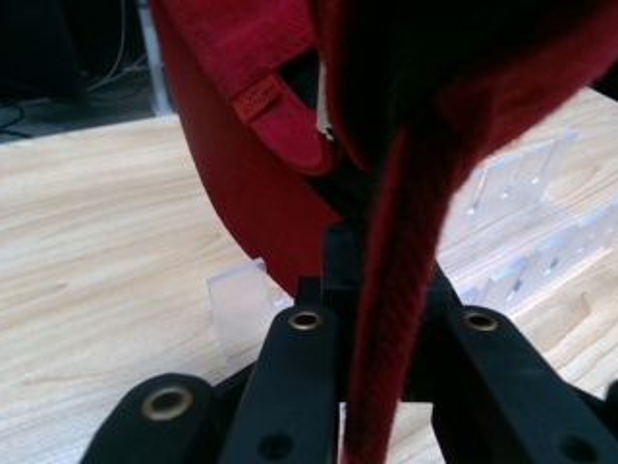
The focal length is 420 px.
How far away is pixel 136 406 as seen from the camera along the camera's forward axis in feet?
0.19

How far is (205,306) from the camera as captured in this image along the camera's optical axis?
0.37 meters

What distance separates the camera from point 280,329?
73mm

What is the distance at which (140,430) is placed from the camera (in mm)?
54

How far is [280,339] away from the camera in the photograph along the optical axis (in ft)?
0.23

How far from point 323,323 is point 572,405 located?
39 millimetres

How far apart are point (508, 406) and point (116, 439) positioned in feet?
0.17

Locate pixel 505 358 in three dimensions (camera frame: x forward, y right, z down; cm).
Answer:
(6.4, 3.0, 2.0)

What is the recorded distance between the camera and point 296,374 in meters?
0.06

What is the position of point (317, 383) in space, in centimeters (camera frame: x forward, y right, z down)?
(6.0, 0.1, 2.2)

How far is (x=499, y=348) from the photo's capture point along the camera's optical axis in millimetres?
66

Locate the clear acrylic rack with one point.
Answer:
[535,207]

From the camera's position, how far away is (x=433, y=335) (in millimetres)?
78
